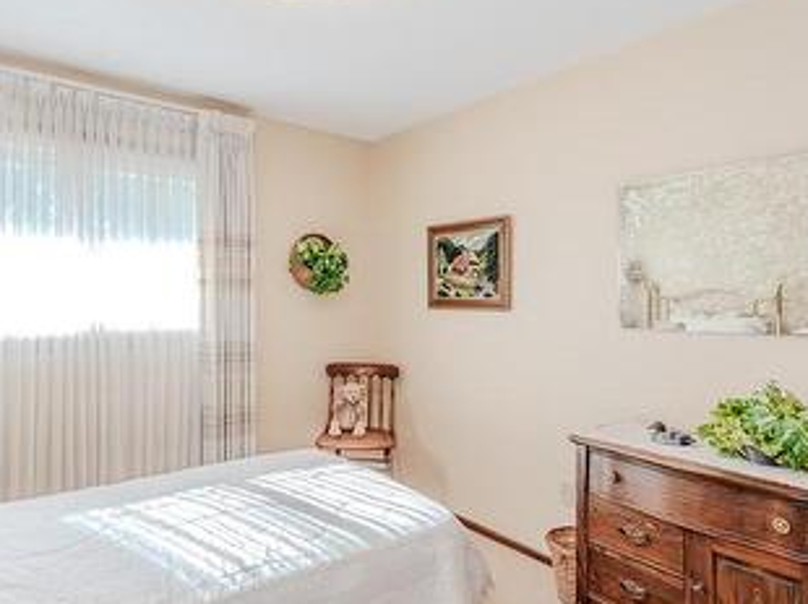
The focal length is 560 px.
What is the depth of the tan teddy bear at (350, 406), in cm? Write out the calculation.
Edges: (350, 375), (350, 434)
Actual span ≈ 38.9 cm
Span in the image = 434 - 375 = 59 px
Depth = focal length × actual span / span in the image = 560 × 38.9 / 59 = 369.2 cm
